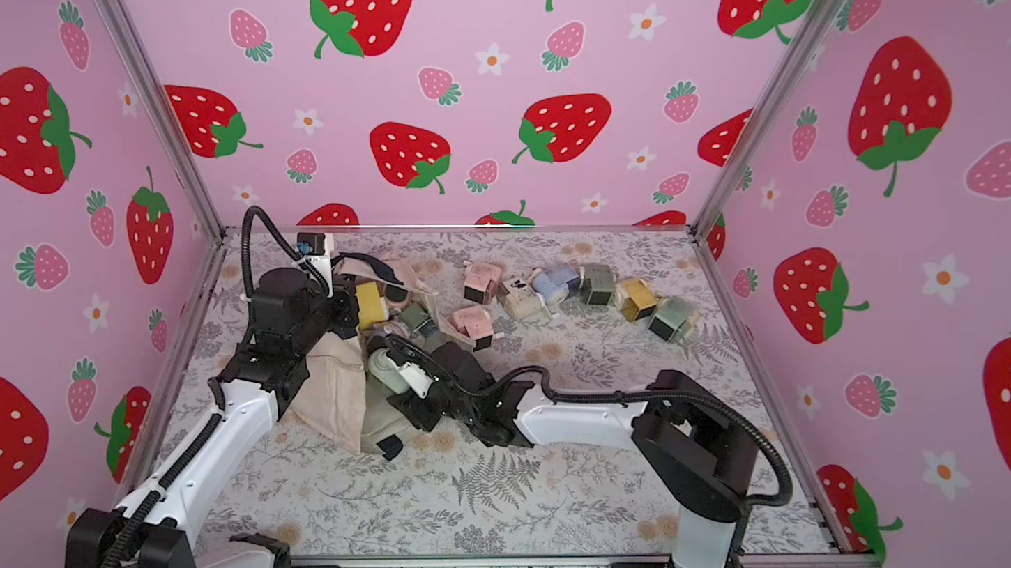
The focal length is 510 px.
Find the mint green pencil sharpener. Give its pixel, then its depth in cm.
(675, 320), 100.6 cm
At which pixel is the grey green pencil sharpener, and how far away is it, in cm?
(598, 282), 106.2 cm
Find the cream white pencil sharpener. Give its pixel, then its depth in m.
(522, 300), 1.054 m
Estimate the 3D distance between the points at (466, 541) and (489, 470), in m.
0.12
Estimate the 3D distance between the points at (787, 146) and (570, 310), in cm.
51.5
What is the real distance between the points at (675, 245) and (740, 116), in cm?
31.0
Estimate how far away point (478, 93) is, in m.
1.00
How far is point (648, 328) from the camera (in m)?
1.05
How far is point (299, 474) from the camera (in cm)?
87.2
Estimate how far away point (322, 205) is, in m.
1.22
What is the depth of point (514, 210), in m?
1.24
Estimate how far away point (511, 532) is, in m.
0.81
